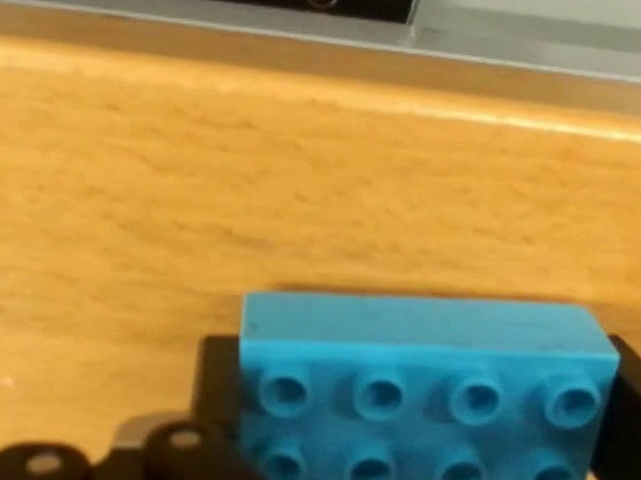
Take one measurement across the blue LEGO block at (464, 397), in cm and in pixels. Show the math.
Real size ≈ 6.4 cm
Opposite edges: (240, 388), (606, 404)
Apparent size = √((606 − 240)² + (404 − 388)²) = 366 px
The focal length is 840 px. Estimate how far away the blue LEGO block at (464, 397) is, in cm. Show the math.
Depth = focal length × real size ÷ apparent size = 840 × 6.4 ÷ 366 = 14.7 cm
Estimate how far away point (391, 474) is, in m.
0.150
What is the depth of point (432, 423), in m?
0.149
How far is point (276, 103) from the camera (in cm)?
14.7
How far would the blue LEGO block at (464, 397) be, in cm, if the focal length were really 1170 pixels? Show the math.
Depth = focal length × real size ÷ apparent size = 1170 × 6.4 ÷ 366 = 20.5 cm
